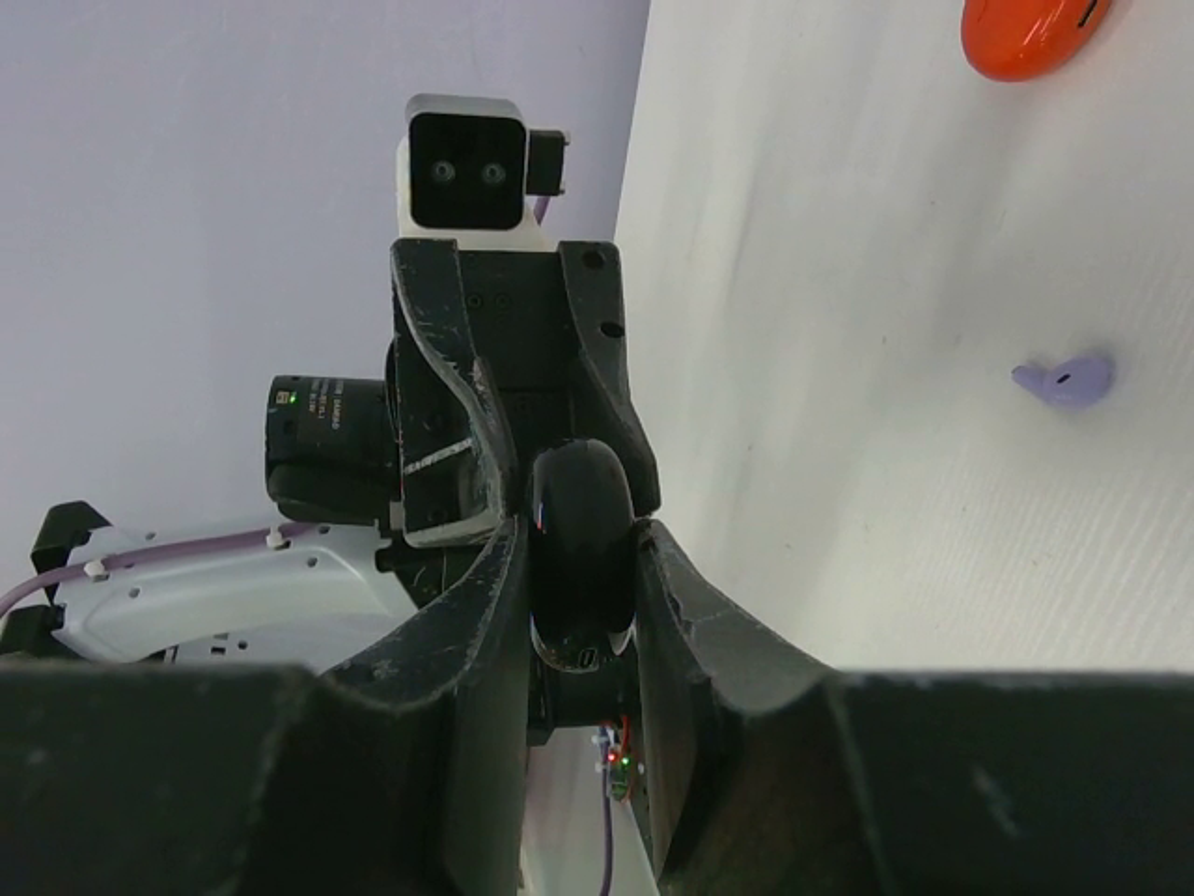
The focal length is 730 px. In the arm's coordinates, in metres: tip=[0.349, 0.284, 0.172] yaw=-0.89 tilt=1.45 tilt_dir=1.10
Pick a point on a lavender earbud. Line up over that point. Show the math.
Lavender earbud: at (1075, 383)
Spot straight below the gripper: (1161, 554)
Gap right in the image ≈ -0.008 m
Gap up in the image ≈ 0.050 m
Image right, in the arm's axes = (cos(yaw), sin(yaw)) = (cos(-0.89), sin(-0.89)) = (0.629, -0.777)
Image up, in the arm's axes = (-sin(yaw), cos(yaw)) = (0.777, 0.629)
Move = gap right × image right + gap up × image up = -0.008 × (0.629, -0.777) + 0.050 × (0.777, 0.629) = (0.034, 0.038) m
Goal = tip + move = (0.349, 0.284) + (0.034, 0.038) = (0.383, 0.322) m
Distance to move = √(0.034² + 0.038²) = 0.051 m
Lined up before the move (within 0.02 m)? 0.051 ≥ 0.02, so no
